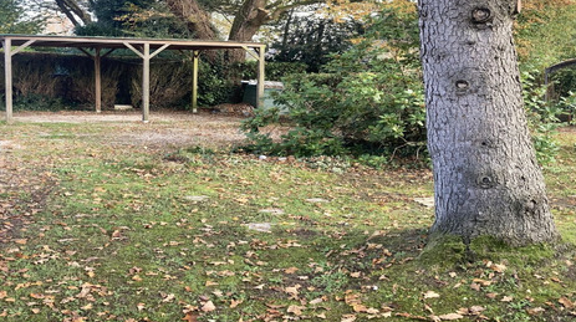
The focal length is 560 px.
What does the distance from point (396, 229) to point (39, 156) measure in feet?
17.6

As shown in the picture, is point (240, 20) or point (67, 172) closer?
point (67, 172)

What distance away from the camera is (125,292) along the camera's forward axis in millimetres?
2866

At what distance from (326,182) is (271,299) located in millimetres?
3306

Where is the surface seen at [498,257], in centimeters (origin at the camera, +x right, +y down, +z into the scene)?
(103, 47, 267)

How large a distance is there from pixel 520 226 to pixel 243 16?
48.6 ft

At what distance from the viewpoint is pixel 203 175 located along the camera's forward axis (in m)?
6.17

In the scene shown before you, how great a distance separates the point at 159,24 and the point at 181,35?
72 cm

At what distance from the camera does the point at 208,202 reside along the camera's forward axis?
16.0 ft

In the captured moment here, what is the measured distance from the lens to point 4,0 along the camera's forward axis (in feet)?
57.4

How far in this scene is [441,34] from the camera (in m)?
2.71

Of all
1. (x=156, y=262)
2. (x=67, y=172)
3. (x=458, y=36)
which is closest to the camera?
(x=458, y=36)

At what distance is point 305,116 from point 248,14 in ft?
31.6

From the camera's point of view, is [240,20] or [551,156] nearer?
[551,156]

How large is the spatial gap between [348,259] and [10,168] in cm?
474

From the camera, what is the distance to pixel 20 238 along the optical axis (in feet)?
12.6

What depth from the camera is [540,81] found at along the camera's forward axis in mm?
15121

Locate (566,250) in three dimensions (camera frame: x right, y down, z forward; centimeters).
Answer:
(144, 47, 280)

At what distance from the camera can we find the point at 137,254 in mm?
3450

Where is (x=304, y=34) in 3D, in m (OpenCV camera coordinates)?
(0.57, -4.40, 19.18)

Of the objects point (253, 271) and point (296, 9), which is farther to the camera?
point (296, 9)

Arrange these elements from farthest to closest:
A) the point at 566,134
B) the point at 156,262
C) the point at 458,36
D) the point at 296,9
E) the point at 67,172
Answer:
the point at 296,9
the point at 566,134
the point at 67,172
the point at 156,262
the point at 458,36

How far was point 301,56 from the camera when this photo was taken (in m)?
19.1
